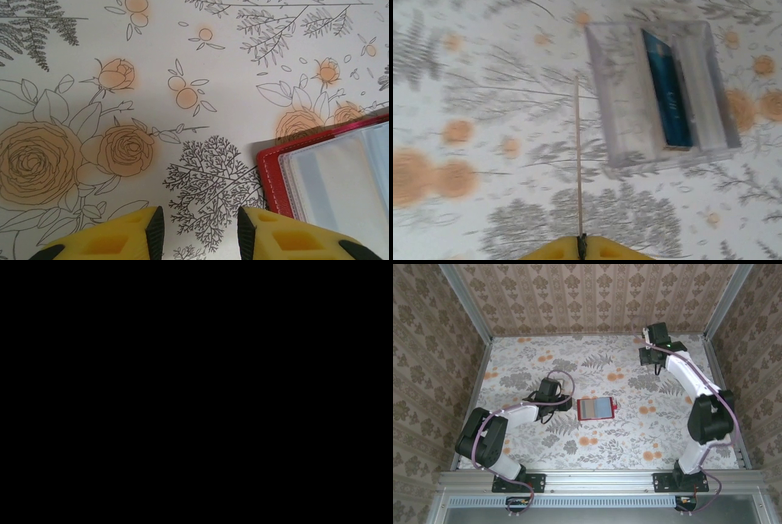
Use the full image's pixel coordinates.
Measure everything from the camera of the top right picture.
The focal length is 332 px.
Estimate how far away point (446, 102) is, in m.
0.28
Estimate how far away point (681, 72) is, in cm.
23.8
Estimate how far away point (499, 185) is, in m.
0.27
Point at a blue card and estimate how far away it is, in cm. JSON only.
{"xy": [669, 94], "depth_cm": 23.3}
